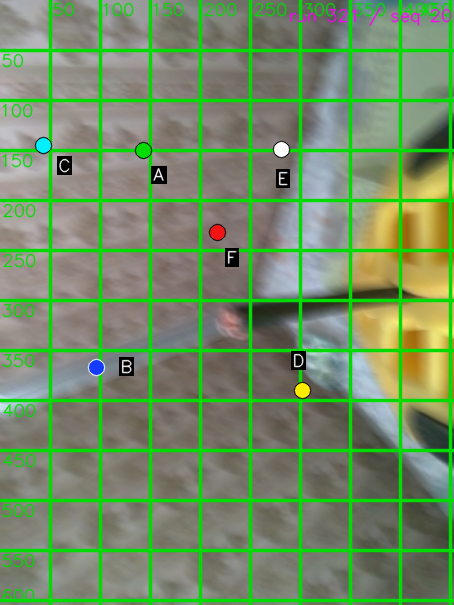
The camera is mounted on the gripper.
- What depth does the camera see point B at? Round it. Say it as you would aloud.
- eighty-four centimetres
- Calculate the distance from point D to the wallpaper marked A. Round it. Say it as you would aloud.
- sixty-five centimetres
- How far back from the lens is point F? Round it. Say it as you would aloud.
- eighty centimetres
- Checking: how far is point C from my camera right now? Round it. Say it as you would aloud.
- fifty centimetres
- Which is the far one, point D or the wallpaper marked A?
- point D
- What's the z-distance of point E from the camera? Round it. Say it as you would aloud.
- seventy-four centimetres
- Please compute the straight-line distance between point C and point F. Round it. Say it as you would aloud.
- thirty-nine centimetres
